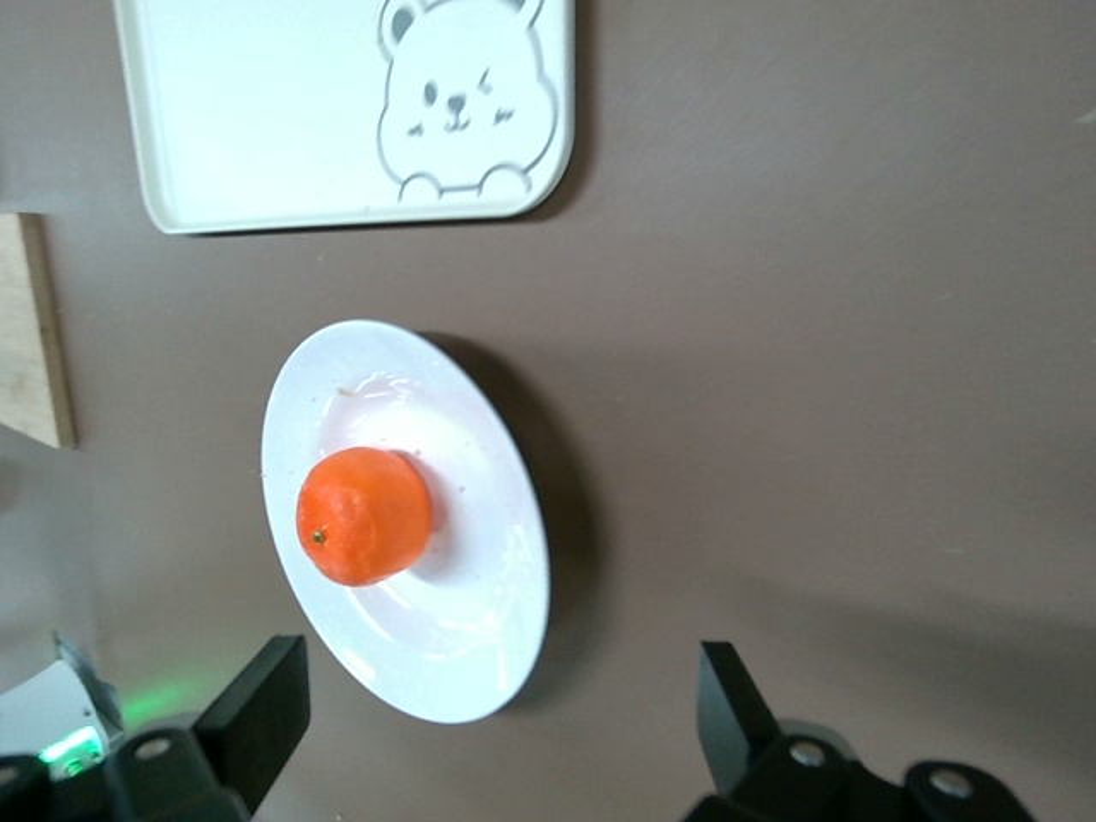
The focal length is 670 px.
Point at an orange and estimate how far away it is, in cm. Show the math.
Location: (363, 504)
Edge pixels: (363, 447), (363, 584)
Size in the image = 584 − 447 = 137 px
Real size ≈ 7.2 cm
Distance from the camera = focal length × real size ÷ size in the image = 670 × 7.2 ÷ 137 = 35.2 cm
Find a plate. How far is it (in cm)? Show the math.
Location: (442, 637)
Edge pixels: (328, 327), (483, 716)
Size in the image = √((483 − 328)² + (716 − 327)²) = 419 px
Real size ≈ 22.0 cm
Distance from the camera = focal length × real size ÷ size in the image = 670 × 22.0 ÷ 419 = 35.2 cm
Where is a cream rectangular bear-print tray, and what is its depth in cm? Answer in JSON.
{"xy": [283, 112], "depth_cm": 38.9}
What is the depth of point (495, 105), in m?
0.30
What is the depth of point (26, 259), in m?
0.64
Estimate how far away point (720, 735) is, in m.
0.13
